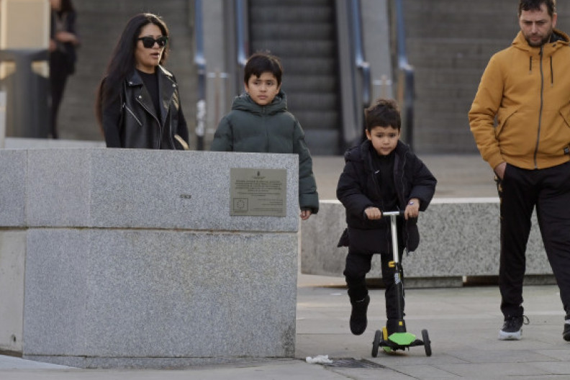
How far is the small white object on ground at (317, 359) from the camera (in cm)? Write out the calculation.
Edges: (305, 360), (332, 360)
Physical size ≈ 12.5 cm
Size in the image = 332 - 305 = 27 px
Focal length ≈ 2960 px
Depth = focal length * physical size / size in the image = 2960 * 12.5 / 27 = 1370.4 cm
